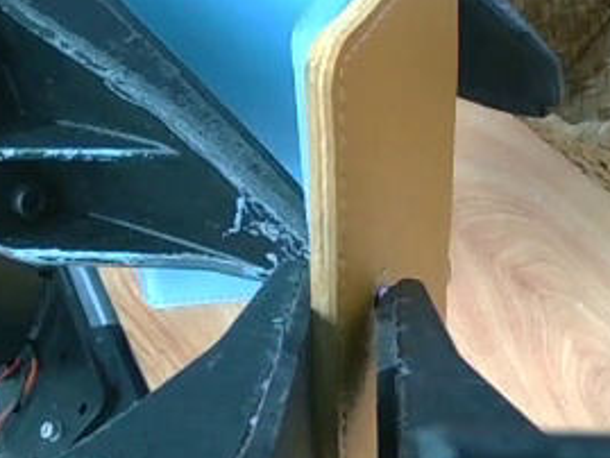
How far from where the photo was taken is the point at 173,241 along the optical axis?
0.607 ft

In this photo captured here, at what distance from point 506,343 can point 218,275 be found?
0.207 metres

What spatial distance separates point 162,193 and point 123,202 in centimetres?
1.3

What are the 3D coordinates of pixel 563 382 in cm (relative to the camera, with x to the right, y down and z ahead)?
(9.3, 5.4, 34.3)

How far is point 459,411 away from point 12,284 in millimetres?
478

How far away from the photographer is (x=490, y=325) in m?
0.371

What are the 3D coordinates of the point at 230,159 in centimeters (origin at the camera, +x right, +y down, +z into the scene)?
(-1.1, -1.1, 15.3)

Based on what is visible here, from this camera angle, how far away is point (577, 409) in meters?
0.336

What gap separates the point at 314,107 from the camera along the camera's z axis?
0.115m

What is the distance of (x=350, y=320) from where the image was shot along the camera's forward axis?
0.130 m

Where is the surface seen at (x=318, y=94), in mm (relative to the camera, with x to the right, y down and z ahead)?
(2, -16, 114)

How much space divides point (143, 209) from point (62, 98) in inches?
1.00

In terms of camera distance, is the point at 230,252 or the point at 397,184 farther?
the point at 230,252

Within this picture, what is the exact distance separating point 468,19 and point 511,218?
18.4cm

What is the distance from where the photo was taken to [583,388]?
33.6cm

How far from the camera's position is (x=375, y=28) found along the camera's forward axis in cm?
12.2

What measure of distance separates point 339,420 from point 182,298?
7.0 centimetres

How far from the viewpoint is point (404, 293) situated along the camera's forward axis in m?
0.133

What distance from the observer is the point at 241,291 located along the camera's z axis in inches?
7.37
